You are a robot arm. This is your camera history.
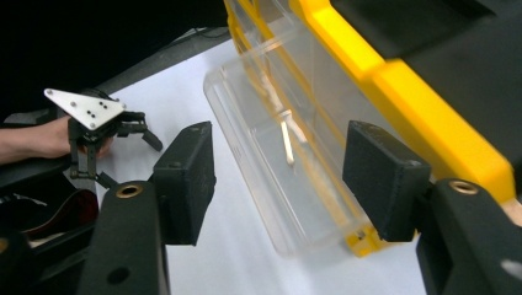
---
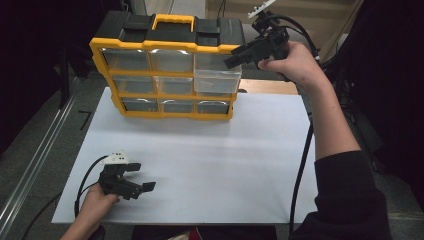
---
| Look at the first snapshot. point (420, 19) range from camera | 0.141 meters |
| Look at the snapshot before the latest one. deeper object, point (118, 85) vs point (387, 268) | point (118, 85) |
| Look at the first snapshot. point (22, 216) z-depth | 0.509 meters |
